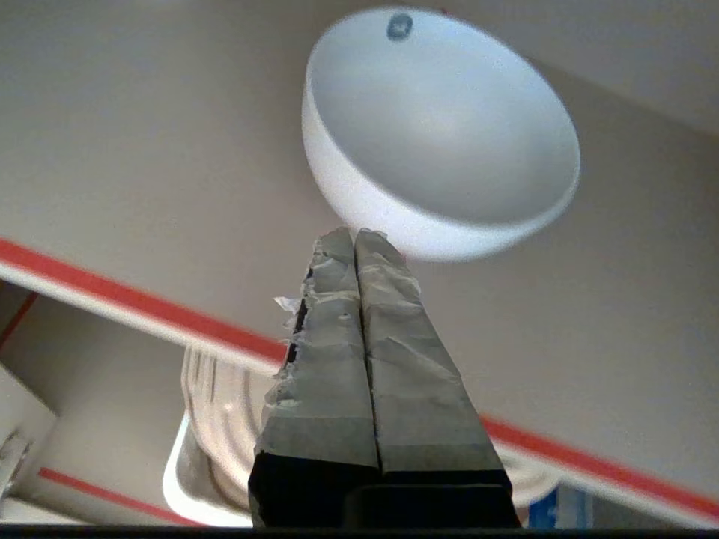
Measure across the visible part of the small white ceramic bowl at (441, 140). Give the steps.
True span ≈ 11.2 cm
Opposite edges: (306, 73), (567, 204)
Span in pixels = √((567 - 306)² + (204 - 73)²) = 292 px
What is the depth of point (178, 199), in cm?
21.4
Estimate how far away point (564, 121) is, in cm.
20.8
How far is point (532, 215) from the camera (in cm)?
18.7
